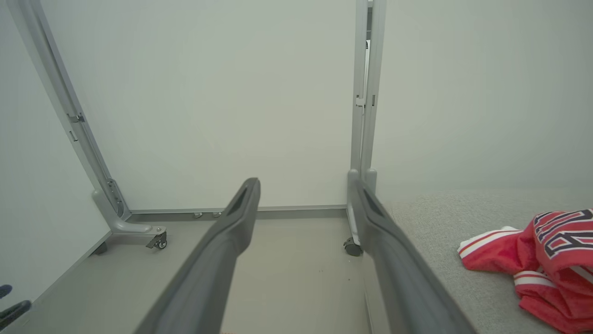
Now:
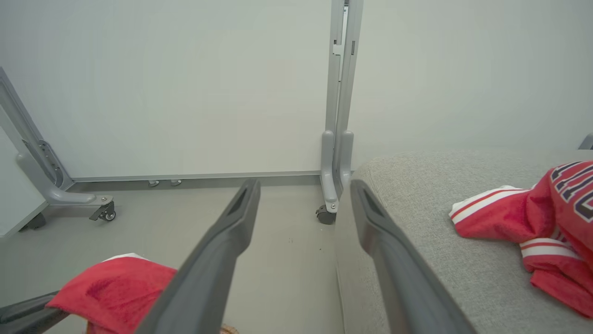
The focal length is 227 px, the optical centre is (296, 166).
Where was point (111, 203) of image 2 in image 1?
[164, 233]
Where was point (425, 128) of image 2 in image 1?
[445, 165]
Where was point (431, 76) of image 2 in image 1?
[446, 120]
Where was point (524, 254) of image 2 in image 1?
[516, 283]
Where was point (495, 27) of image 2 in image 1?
[502, 75]
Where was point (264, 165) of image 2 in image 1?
[295, 200]
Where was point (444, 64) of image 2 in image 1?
[457, 109]
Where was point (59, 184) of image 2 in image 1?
[120, 216]
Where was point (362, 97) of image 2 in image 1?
[383, 139]
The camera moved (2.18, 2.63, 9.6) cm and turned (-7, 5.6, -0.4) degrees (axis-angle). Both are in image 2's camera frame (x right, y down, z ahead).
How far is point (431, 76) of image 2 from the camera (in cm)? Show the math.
In image 1: (446, 120)
Lens distortion: small
With the camera's turn undone = (446, 120) rotated by (7, -5.6, 0.4) degrees = (420, 95)
Shift in y = 95 − 76 = 19 px
Pixels from centre = 95 − 166 = -71 px
Depth = (focal length × move down − pixels from centre × move ahead) / shift = (227 × 2.63 − (-71) × 9.6) / 19 = (597.01 − (-681.6)) / 19 = 1278.61 / 19 = 67.3 cm
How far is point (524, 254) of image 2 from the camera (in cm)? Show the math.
In image 1: (516, 283)
Lens distortion: too large to triangulate
Estimated depth ≈ 20.0 cm
